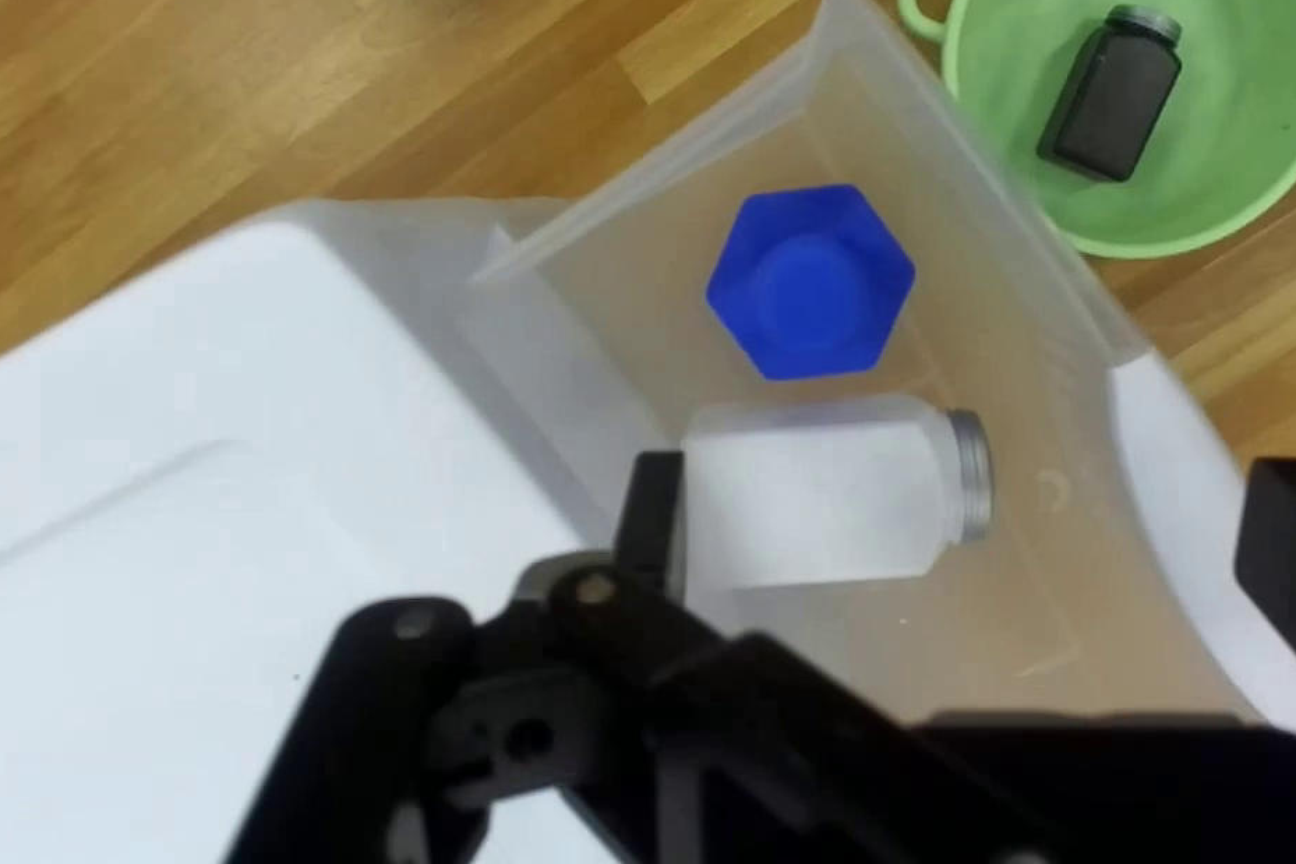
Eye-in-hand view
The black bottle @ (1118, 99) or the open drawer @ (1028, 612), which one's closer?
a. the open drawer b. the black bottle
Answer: a. the open drawer
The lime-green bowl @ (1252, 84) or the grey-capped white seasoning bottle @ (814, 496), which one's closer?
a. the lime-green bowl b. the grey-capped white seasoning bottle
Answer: b. the grey-capped white seasoning bottle
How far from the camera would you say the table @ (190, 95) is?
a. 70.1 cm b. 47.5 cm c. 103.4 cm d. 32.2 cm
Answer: b. 47.5 cm
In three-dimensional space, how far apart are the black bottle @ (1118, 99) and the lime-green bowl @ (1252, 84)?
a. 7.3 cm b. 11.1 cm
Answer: a. 7.3 cm
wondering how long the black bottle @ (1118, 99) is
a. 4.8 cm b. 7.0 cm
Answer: b. 7.0 cm
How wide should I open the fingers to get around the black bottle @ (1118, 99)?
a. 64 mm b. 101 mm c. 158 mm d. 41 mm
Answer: d. 41 mm
